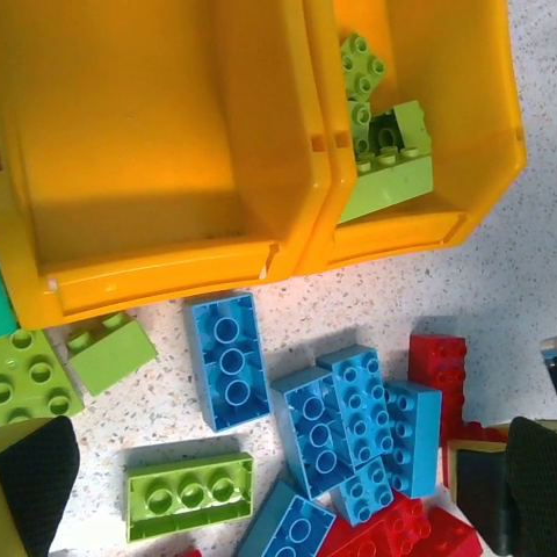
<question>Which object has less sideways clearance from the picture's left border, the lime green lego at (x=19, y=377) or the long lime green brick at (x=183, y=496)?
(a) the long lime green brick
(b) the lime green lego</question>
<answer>b</answer>
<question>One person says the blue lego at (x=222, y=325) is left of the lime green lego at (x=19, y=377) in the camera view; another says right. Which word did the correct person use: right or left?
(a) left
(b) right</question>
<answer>b</answer>
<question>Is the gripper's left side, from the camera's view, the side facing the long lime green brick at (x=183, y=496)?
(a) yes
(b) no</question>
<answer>a</answer>
